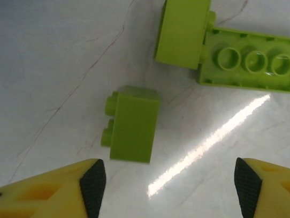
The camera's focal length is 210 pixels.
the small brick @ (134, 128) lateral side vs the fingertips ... left
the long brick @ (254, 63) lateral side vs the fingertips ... right
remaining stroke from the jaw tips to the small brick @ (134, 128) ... 0.4 in
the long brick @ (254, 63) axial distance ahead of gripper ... 1.9 in
